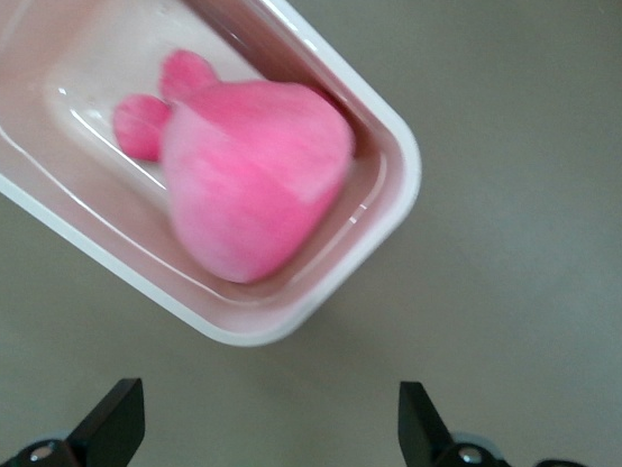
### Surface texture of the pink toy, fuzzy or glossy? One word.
Fuzzy

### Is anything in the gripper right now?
No, it's empty and open.

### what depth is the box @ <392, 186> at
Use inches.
14 in.

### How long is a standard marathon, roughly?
About 42.2 km

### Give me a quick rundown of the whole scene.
A pink plush toy sits in a pale pink plastic tray with a white rim, at the upper left of the view. The tray rests on a plain grey-green surface that is otherwise clear. Two black gripper fingers show at the bottom edge, spread apart.

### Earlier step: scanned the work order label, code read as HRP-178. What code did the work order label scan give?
The label scan gave HRP-178.

